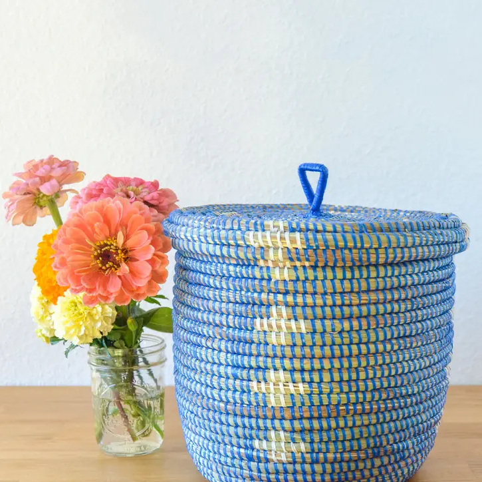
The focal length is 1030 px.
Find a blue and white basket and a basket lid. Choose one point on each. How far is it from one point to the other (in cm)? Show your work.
Blue and white basket: pixel (312, 337), depth ≈ 87.3 cm
Basket lid: pixel (312, 214), depth ≈ 95.7 cm
Difference across the image ≈ 10.6 cm
Depth difference = 95.7 − 87.3 = 8.4 cm
Total distance = √(difference across the image² + depth difference²) = √(10.6² + 8.4²) = 13.5 cm
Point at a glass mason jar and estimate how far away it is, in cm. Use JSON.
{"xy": [128, 397], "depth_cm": 103.8}
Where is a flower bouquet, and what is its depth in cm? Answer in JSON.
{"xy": [104, 289], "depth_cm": 94.0}
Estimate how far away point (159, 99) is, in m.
1.24
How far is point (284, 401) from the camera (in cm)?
88.1
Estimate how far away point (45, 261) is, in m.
0.99
